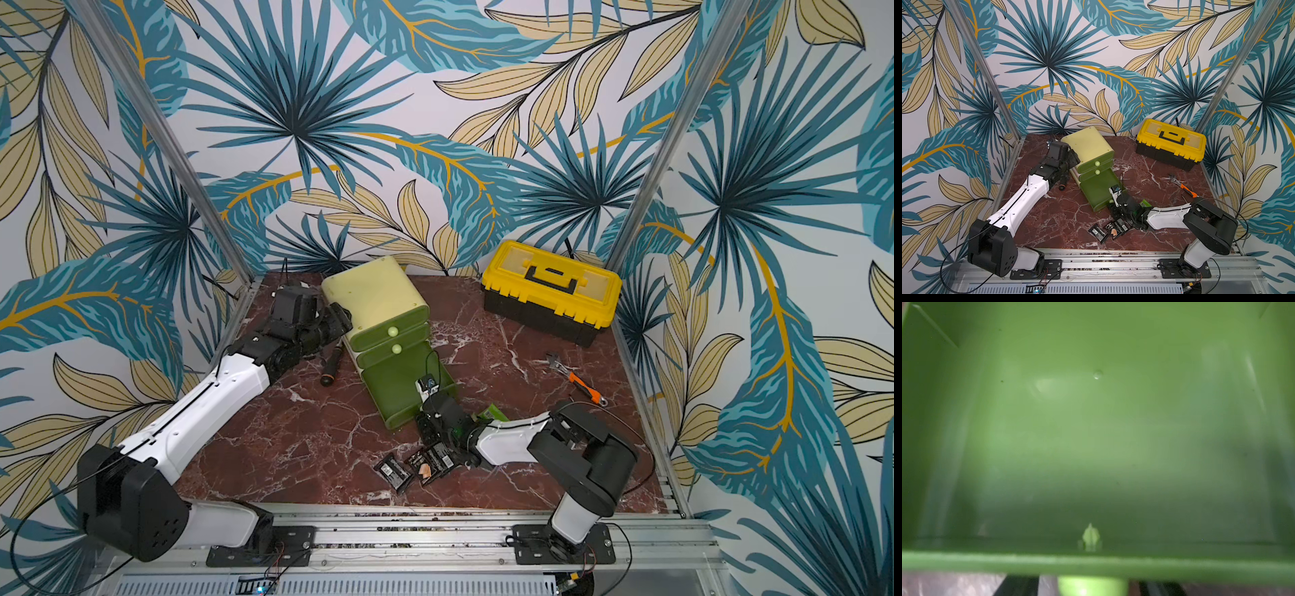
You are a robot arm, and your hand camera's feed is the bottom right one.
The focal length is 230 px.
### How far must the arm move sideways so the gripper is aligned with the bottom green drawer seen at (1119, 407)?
Close to 0.017 m right.

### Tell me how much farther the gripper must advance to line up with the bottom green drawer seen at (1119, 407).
I'd say 0.059 m.

